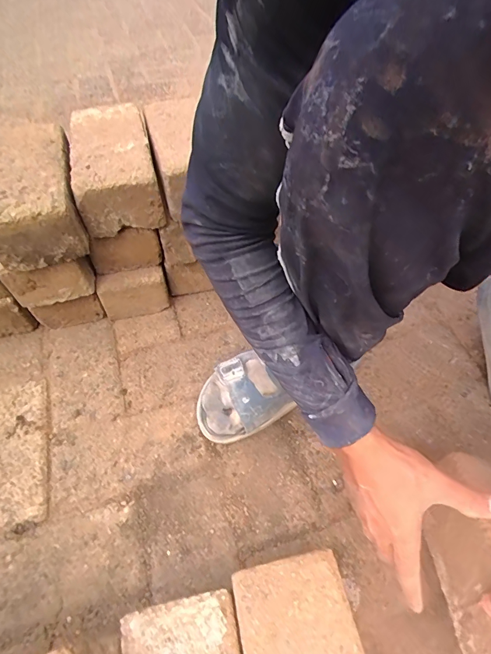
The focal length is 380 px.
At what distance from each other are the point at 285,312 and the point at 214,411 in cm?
23.9

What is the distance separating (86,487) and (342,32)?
20.64 inches

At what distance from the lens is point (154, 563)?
43.9 cm

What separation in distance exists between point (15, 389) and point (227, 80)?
1.746ft

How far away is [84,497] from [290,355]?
0.343 m

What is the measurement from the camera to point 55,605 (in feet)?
1.359

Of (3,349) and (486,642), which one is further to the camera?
(3,349)

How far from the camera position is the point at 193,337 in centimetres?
62.3

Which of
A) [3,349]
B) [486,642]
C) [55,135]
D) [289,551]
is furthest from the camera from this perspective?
[3,349]

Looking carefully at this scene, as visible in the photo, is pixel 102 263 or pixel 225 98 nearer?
pixel 225 98

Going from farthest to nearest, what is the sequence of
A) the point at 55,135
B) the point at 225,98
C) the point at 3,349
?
the point at 3,349 → the point at 55,135 → the point at 225,98

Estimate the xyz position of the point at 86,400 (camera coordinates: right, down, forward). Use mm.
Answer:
(-233, 108, 555)

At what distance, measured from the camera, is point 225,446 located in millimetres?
516

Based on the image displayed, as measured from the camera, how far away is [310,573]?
1.186ft

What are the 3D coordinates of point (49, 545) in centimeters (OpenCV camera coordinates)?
(-23.2, 25.8, 44.7)

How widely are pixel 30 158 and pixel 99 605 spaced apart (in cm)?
53.5

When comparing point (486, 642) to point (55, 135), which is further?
point (55, 135)

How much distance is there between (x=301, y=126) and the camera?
0.170 m

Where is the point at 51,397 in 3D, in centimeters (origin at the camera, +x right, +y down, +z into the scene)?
(-28.7, 10.4, 55.9)

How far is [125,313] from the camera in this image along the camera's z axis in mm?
629

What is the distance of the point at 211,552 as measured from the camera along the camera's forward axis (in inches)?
17.48

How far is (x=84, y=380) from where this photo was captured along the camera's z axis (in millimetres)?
574

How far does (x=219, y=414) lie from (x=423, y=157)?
16.46 inches
